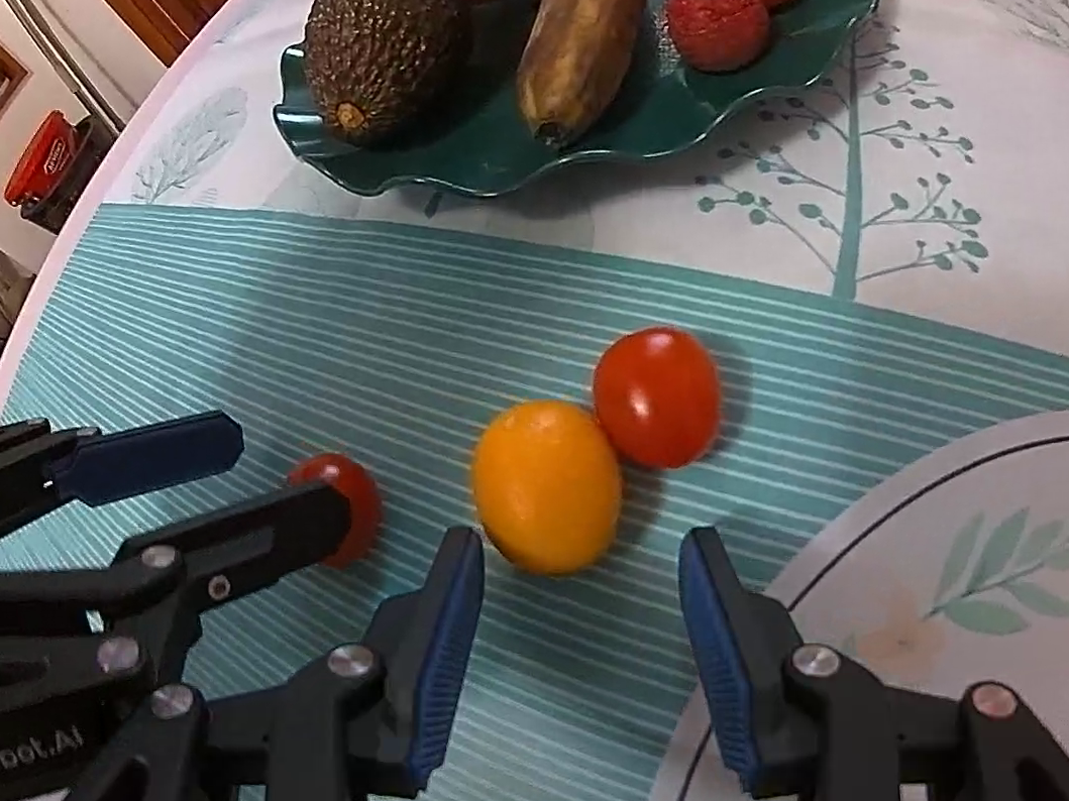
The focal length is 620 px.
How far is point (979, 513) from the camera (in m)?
0.116
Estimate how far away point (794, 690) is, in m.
0.074
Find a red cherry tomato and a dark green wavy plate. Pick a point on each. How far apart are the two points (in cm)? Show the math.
Red cherry tomato: at (658, 395), depth ≈ 12.4 cm
Dark green wavy plate: at (473, 145), depth ≈ 18.7 cm
Difference in the image plane ≈ 9.4 cm
Depth difference = 18.7 - 12.4 = 6.3 cm
Total distance = sqrt(difference in the image plane^2 + depth difference^2) = sqrt(9.4^2 + 6.3^2) = 11.3 cm
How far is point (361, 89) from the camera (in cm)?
16.8
